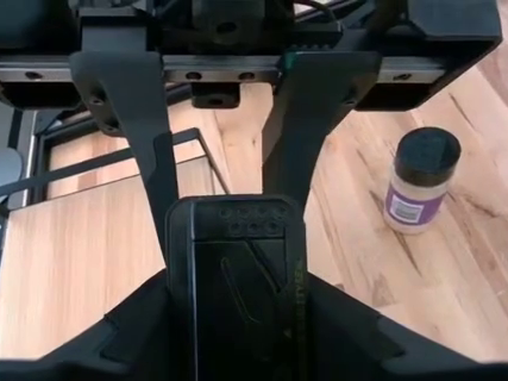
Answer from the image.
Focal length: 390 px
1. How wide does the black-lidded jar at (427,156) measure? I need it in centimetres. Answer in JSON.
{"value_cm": 4.5}
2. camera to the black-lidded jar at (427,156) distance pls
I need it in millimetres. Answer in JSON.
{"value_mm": 298}
